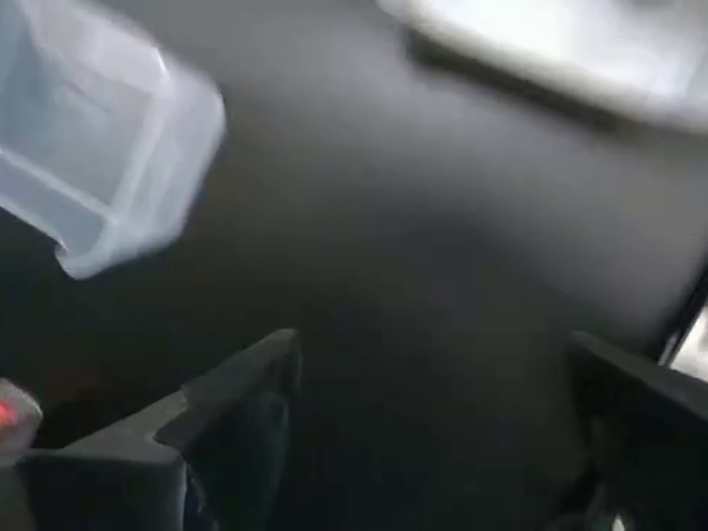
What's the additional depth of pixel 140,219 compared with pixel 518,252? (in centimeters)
Taking pixel 518,252 as the reference, pixel 140,219 is farther away by 5.1 centimeters.

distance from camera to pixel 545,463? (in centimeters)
In camera coordinates, pixel 545,463 has a depth of 32.1 centimeters.

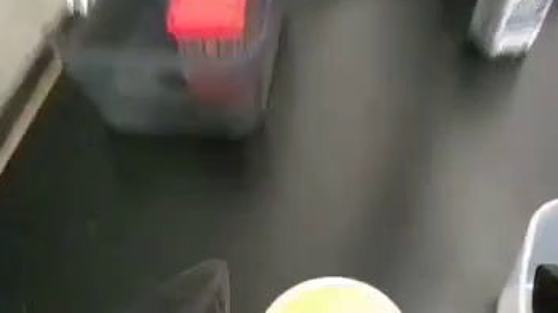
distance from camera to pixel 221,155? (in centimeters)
In camera coordinates, pixel 221,155 has a depth of 37.7 centimeters.

